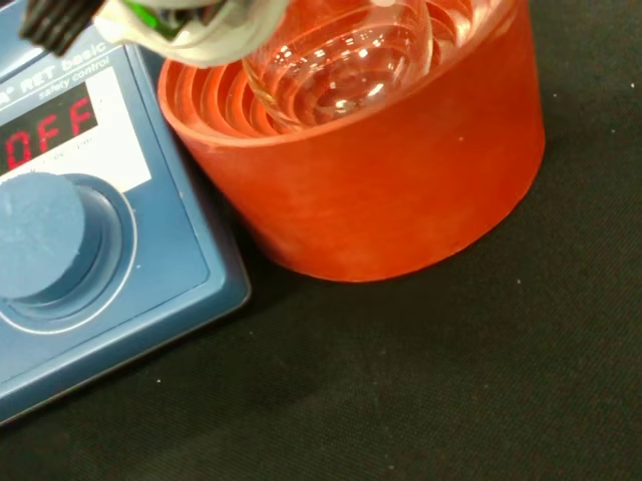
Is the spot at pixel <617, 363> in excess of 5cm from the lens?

yes

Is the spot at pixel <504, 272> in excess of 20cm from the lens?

no

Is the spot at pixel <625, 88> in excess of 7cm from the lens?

yes

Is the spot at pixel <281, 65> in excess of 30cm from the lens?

no

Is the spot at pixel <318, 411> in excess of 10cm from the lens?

yes

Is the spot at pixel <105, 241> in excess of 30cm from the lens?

no

